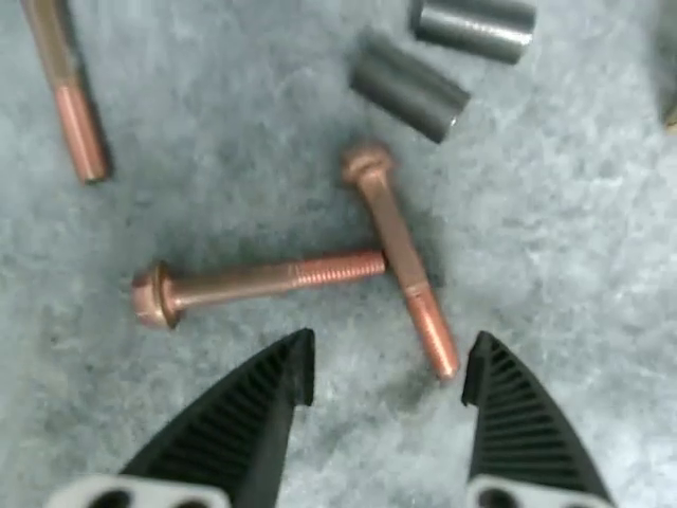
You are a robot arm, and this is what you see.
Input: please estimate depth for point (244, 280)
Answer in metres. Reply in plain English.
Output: It's roughly 0.145m from the lens.
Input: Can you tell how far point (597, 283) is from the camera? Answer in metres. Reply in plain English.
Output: Looks like 0.155m.
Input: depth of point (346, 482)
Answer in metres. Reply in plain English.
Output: It's 0.148m away.
